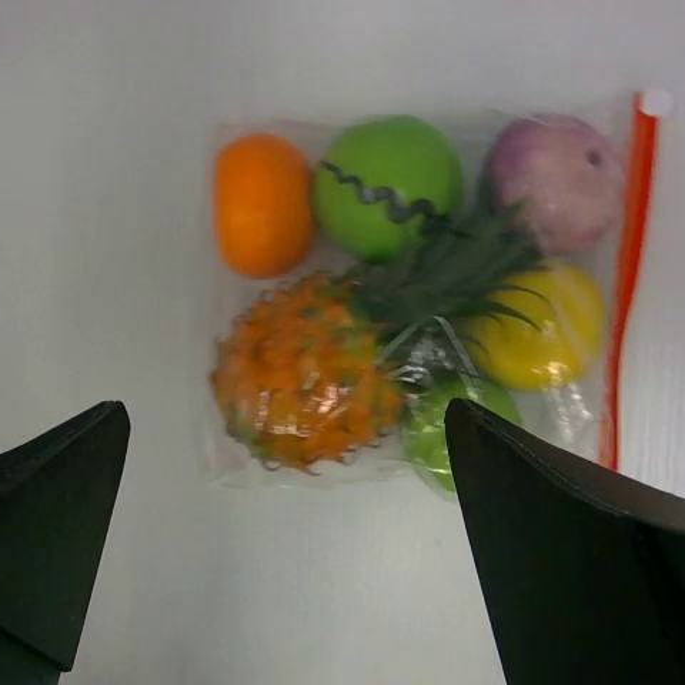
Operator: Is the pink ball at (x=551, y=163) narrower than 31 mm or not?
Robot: No
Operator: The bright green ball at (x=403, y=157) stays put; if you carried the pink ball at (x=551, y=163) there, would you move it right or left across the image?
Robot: left
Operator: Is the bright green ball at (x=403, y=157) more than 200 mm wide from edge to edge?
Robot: No
